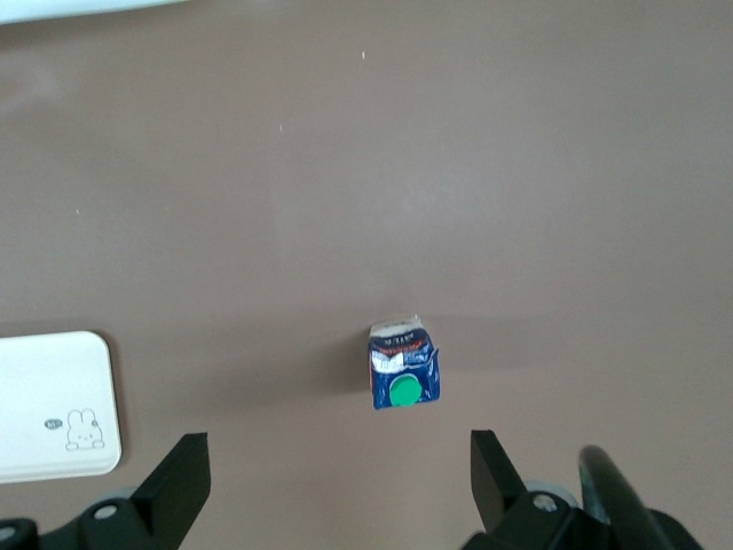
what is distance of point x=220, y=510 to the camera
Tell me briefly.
About 68.3 cm from the camera.

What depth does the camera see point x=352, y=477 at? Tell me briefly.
Roughly 67.8 cm from the viewpoint.

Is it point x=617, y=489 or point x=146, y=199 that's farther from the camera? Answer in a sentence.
Point x=146, y=199 is further.

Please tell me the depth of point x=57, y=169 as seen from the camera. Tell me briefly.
Roughly 64.7 cm from the viewpoint.

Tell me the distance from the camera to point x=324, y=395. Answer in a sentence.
Point x=324, y=395 sits about 66.9 cm away.

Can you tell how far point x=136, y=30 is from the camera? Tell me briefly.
About 63.1 cm from the camera.

